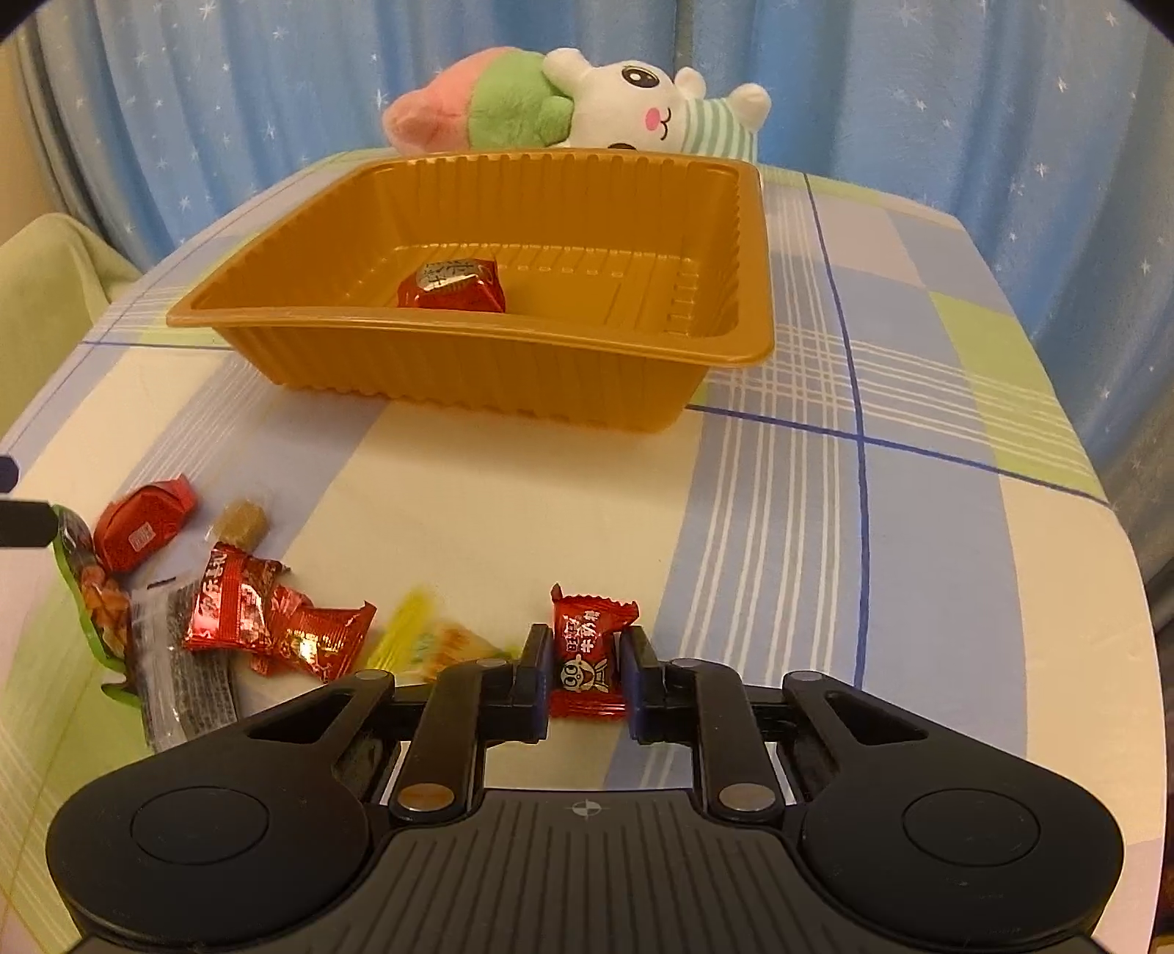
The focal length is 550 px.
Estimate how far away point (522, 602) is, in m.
0.187
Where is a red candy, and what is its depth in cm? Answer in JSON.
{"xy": [588, 624], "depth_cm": 14.1}
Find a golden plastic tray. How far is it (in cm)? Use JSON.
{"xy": [633, 266], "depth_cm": 31.4}
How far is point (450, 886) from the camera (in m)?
0.042
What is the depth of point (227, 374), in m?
0.282
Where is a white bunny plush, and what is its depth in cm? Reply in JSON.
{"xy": [629, 104], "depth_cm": 33.2}
